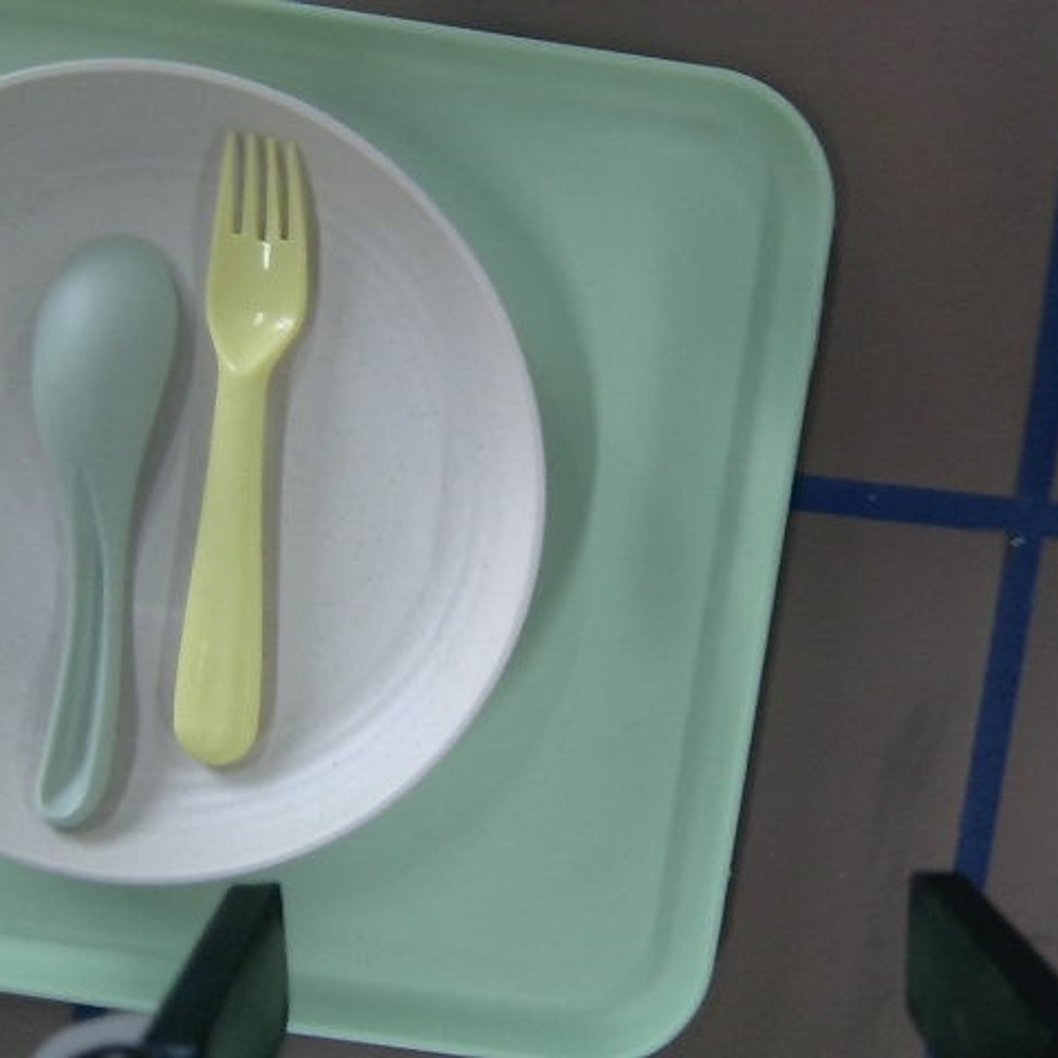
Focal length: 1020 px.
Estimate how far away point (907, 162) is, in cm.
25.3
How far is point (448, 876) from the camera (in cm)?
26.3
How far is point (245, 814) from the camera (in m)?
0.26
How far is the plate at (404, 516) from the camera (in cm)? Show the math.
Physical size ≈ 19.0 cm
Edge pixels: (174, 65), (174, 880)
Apparent size = 880 - 65 = 815 px
Distance from the camera = focal length × physical size / apparent size = 1020 × 19.0 / 815 = 23.8 cm
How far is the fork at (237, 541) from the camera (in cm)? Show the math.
Physical size ≈ 14.9 cm
Edge pixels: (220, 764), (269, 140)
Apparent size = √((269 - 220)² + (764 - 140)²) = 626 px
Distance from the camera = focal length × physical size / apparent size = 1020 × 14.9 / 626 = 24.3 cm
